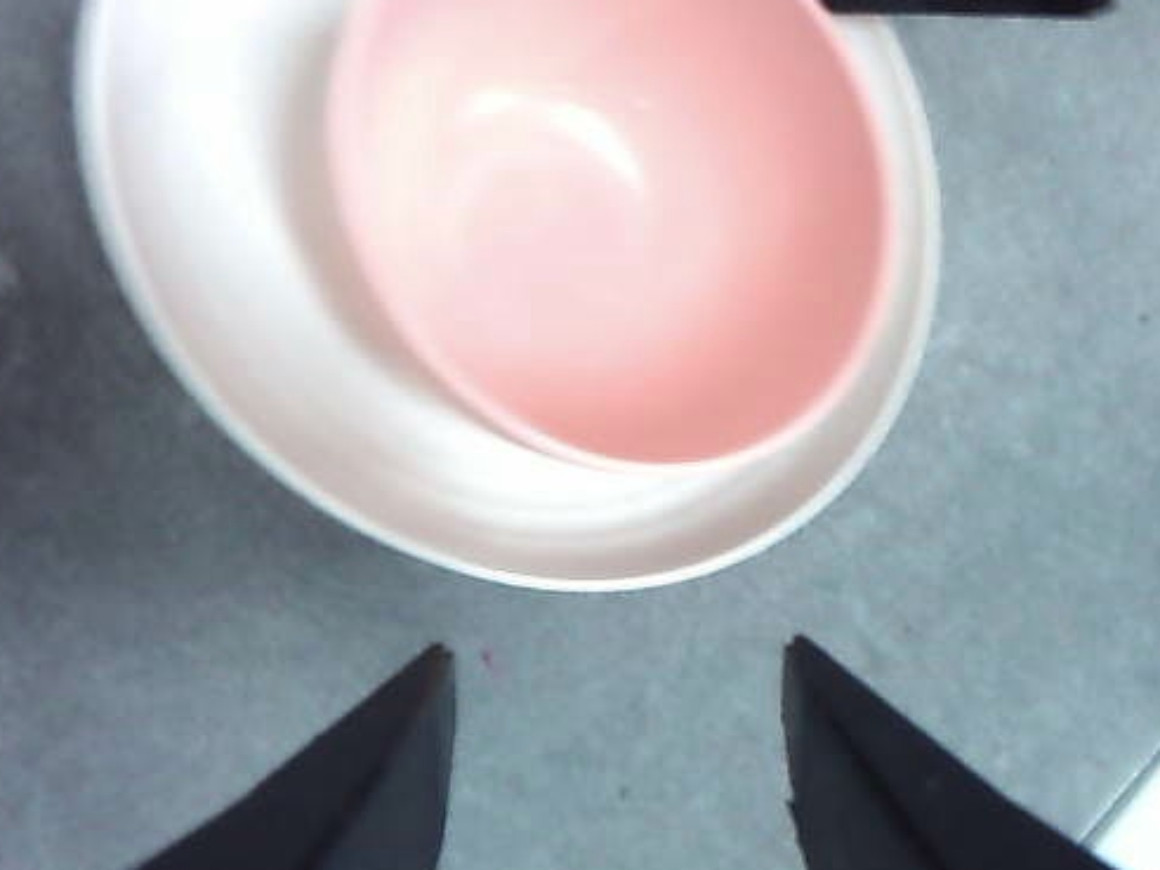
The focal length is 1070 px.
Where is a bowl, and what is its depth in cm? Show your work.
Position in the image: (609, 168)
Edges: (336, 193), (882, 154)
Apparent size = sqrt((882 - 336)^2 + (193 - 154)^2) = 547 px
Real size: about 13.6 cm
Distance from the camera = focal length * real size / apparent size = 1070 * 13.6 / 547 = 26.6 cm
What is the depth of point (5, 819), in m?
0.223
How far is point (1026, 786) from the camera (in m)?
0.318
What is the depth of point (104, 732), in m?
0.235
